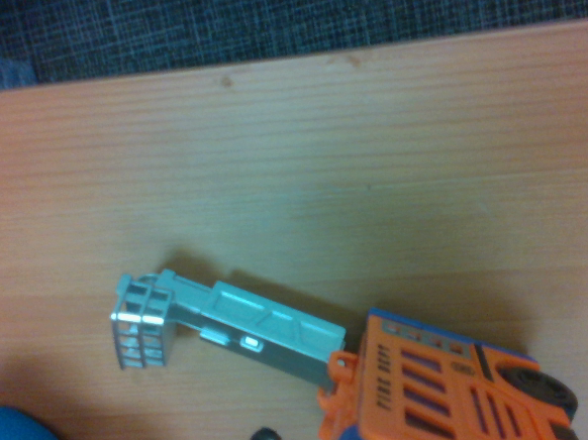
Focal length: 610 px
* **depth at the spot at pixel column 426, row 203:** 15.9 centimeters
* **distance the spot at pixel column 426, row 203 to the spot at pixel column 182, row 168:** 6.6 centimeters
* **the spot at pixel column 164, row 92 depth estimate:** 16.3 centimeters
